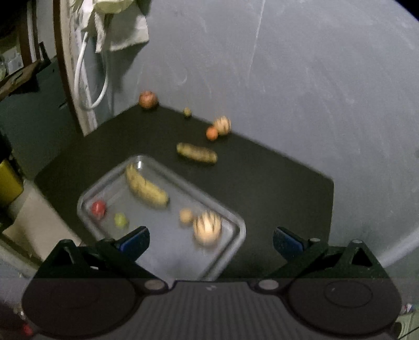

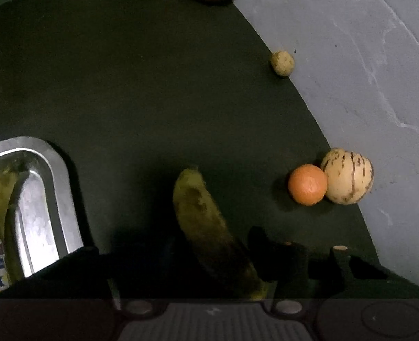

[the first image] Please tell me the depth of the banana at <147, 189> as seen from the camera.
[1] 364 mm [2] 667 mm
1
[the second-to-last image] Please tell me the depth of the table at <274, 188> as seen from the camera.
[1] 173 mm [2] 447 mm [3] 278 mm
2
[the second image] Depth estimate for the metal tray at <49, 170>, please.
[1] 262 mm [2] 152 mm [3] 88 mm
2
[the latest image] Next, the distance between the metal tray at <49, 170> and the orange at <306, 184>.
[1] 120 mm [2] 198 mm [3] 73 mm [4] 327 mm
2
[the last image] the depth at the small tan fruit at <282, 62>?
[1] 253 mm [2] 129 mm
1
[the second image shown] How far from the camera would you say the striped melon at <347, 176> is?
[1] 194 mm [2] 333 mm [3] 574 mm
1
